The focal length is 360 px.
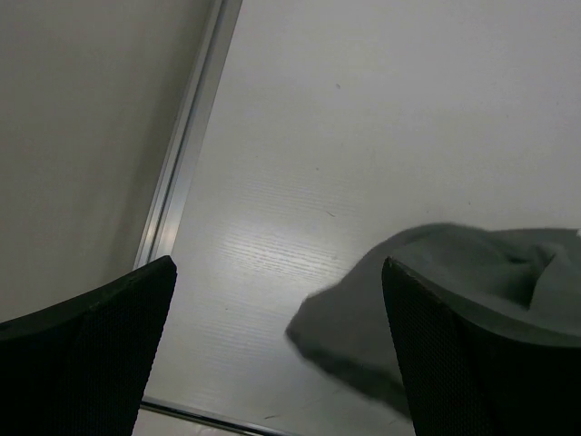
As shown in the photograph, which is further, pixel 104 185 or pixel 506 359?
pixel 104 185

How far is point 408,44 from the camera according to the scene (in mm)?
467

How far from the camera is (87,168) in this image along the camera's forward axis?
44.9cm

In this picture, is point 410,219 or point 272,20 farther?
point 272,20

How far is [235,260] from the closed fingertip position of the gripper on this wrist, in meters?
0.275

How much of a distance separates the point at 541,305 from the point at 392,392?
0.191 m

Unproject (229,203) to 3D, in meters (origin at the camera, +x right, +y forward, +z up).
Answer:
(-0.074, 0.431, 0.022)

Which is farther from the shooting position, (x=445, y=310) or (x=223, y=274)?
(x=223, y=274)

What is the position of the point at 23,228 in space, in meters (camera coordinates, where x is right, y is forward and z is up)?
(-0.331, 0.436, -0.009)

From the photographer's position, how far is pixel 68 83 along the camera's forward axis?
1.562 ft

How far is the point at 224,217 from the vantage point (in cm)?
42.7

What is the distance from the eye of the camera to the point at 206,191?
435 millimetres

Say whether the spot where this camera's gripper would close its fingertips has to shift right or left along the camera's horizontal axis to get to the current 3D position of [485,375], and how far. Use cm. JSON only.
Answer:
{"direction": "right", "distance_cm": 4.4}

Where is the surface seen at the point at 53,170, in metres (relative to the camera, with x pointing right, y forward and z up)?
(-0.303, 0.451, 0.065)

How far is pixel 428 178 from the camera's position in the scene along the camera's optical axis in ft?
1.405

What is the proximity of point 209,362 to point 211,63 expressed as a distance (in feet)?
1.245

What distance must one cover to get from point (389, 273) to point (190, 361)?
0.329m

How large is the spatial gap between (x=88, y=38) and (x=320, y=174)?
0.376 meters

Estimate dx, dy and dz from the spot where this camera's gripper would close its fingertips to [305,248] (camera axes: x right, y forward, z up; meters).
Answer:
(0.023, 0.267, -0.015)

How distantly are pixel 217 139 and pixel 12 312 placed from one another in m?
0.318

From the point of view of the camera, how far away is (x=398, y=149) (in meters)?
0.437

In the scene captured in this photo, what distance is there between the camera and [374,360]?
38.9 cm

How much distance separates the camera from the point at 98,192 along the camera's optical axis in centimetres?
44.2

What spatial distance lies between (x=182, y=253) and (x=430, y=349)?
365 mm

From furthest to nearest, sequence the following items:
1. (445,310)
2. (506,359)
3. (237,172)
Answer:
(237,172), (445,310), (506,359)

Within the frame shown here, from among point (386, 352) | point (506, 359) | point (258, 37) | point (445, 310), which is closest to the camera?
point (506, 359)

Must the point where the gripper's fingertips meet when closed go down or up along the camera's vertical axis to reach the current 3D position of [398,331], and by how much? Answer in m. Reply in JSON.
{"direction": "down", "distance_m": 0.022}
